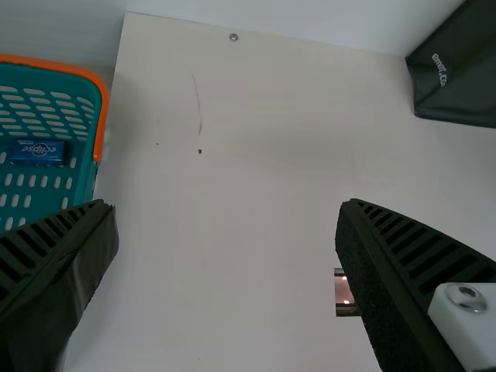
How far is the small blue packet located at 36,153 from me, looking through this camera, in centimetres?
49.2 cm
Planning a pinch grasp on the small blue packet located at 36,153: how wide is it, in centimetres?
4.2 cm
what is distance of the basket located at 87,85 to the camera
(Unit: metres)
0.370 m
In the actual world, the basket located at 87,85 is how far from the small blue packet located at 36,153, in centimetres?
20.6 cm
